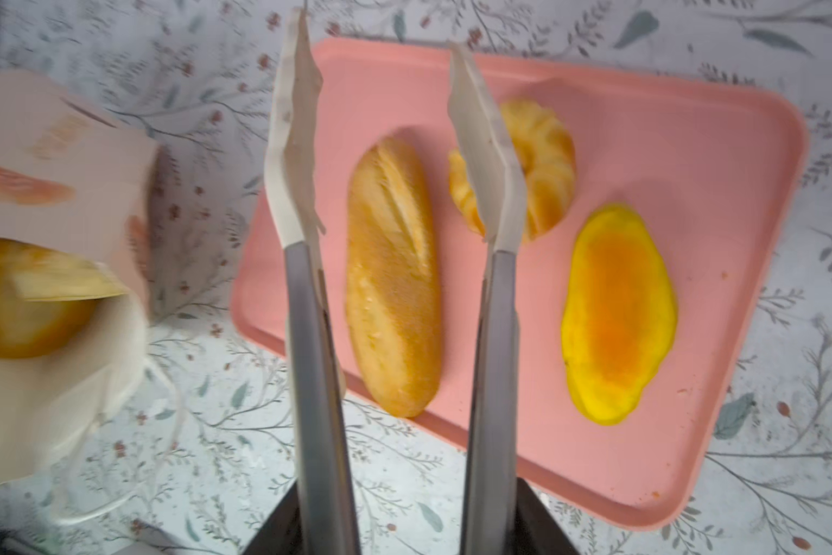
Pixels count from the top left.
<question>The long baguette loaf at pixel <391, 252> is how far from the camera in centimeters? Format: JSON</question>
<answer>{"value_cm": 25.2}</answer>
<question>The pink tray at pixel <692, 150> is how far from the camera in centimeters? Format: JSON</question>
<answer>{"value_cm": 24.0}</answer>
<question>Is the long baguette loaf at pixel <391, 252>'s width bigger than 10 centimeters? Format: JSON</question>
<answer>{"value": false}</answer>
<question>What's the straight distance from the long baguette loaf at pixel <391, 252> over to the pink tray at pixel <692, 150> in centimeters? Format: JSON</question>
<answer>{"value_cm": 20.9}</answer>
